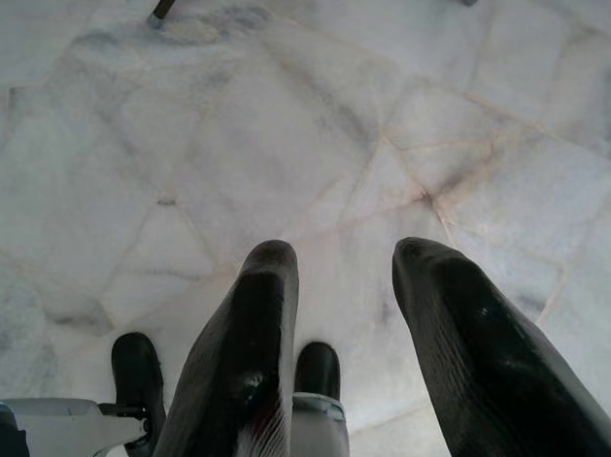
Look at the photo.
- Quick one: depth of point (169, 14)? A rough figure will do.
- 75 cm.
- Please compute the straight-line distance between point (382, 168) and point (47, 16). A rough figure will do.
- 75 cm.
- Farther one, point (382, 168) or point (47, 16)?
- Point (47, 16).
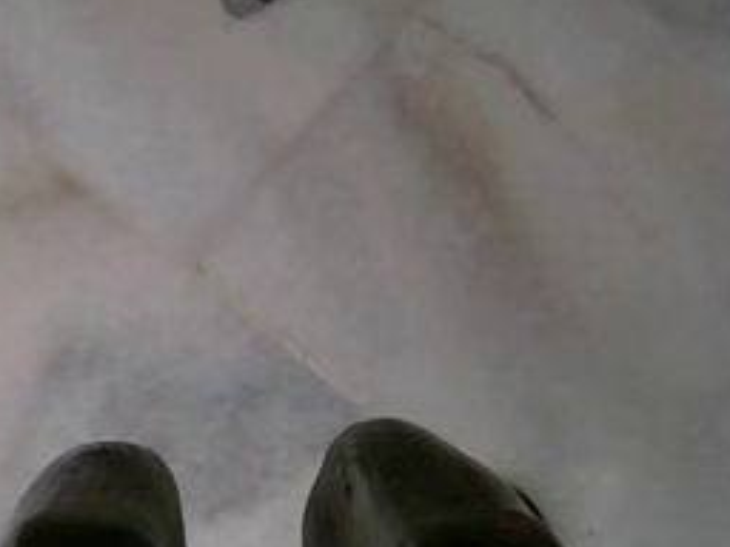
- Quick one: depth of point (483, 286)? A rough figure will do.
- 67 cm.
- Please compute the straight-line distance between point (700, 18) and point (92, 143). A rough figure will do.
- 35 cm.
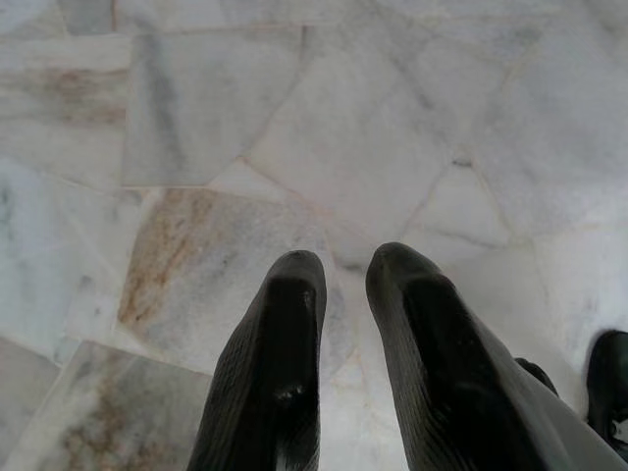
- Quick one: depth of point (491, 187)? A rough figure will do.
- 65 cm.
- Please compute the straight-line distance between point (363, 238) and point (52, 392). A rough figure will do.
- 62 cm.
